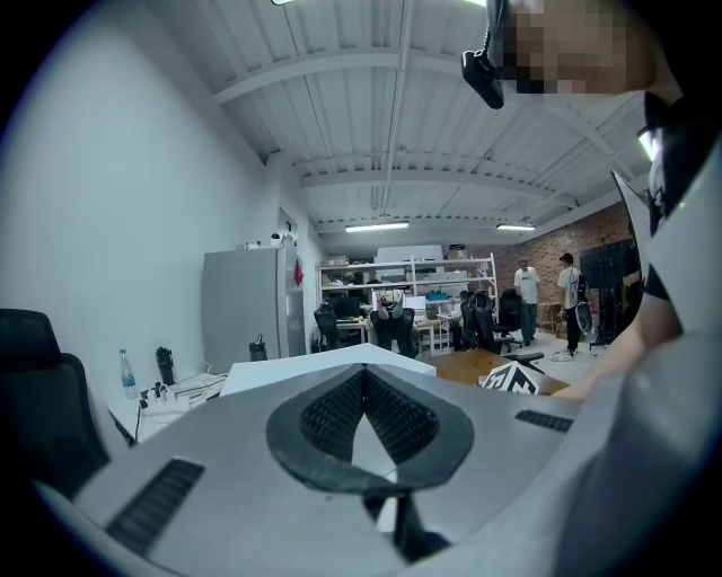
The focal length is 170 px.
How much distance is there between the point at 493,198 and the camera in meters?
2.602

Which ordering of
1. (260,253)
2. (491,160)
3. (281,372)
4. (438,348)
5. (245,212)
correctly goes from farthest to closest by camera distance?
(438,348) > (491,160) > (245,212) > (260,253) > (281,372)

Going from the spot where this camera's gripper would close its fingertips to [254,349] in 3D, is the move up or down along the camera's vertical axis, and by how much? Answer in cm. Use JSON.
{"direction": "down", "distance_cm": 23.1}

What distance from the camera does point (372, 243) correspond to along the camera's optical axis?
3.837 m

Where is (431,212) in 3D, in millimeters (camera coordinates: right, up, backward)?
(1510, 1520, -3376)

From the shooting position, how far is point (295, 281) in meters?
1.076

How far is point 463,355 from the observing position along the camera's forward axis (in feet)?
3.485

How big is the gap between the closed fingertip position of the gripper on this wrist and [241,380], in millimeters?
381

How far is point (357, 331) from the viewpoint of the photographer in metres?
2.946

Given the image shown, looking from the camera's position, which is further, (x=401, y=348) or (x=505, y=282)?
(x=505, y=282)

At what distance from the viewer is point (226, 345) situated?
2.626ft

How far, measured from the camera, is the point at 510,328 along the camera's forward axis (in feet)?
8.339

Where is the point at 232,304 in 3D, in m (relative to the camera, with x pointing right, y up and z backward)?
(-0.728, -0.126, -0.830)

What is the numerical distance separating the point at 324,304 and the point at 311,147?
211.8 cm

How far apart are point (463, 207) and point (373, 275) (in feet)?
7.912

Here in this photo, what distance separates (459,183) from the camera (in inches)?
80.69

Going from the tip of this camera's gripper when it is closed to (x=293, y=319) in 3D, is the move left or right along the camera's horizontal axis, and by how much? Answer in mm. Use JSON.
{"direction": "left", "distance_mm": 429}

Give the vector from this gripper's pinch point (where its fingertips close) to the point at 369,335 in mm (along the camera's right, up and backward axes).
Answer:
(101, -667, -2155)

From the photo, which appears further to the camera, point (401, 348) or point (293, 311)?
point (401, 348)

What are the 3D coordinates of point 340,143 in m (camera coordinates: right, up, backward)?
(-0.244, 1.597, -1.627)

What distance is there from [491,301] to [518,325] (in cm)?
239.9

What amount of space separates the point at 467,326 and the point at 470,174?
2.336 meters

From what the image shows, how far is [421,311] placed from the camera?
2665 mm

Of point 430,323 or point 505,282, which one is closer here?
point 430,323

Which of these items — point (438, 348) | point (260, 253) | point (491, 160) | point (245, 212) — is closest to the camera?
point (260, 253)

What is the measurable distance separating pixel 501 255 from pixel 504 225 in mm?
1317

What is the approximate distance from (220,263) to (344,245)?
124.68 inches
